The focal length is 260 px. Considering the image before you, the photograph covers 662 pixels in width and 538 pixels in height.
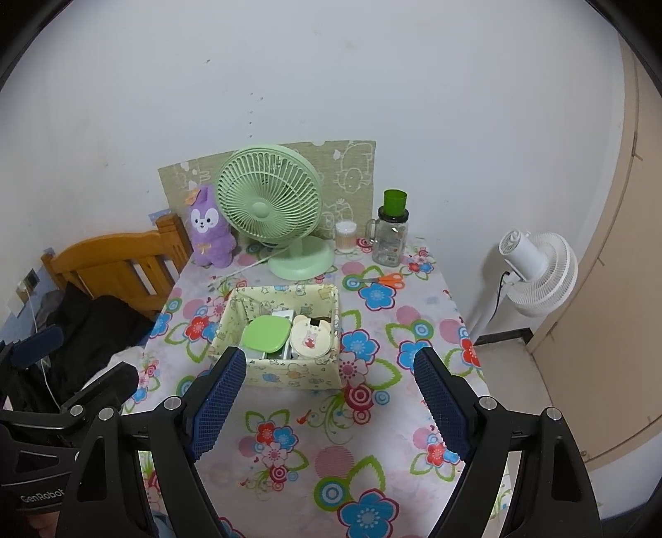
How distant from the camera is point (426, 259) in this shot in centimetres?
64.5

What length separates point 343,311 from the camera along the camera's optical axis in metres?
0.527

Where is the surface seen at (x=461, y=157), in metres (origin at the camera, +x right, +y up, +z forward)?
(0.358, 0.341, 0.561)

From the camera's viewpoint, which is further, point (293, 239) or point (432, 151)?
point (432, 151)

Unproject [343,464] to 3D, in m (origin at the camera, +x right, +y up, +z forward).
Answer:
(0.021, -0.267, 0.305)

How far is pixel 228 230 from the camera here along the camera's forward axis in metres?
0.627

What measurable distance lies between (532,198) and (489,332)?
2.643ft

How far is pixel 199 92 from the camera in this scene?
42.5cm

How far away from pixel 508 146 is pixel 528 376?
47.42 inches

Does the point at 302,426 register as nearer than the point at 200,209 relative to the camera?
Yes

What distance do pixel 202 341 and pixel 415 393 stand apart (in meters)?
0.427

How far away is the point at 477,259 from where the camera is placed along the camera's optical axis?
0.798m

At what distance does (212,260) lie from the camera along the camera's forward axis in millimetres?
637

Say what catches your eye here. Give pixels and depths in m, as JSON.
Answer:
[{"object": "table", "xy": [331, 446], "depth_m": 0.328}]

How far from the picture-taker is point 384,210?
21.57 inches

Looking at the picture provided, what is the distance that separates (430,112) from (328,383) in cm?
63.7

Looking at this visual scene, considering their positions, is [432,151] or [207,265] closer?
[432,151]

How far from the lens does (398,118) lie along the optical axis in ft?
1.658
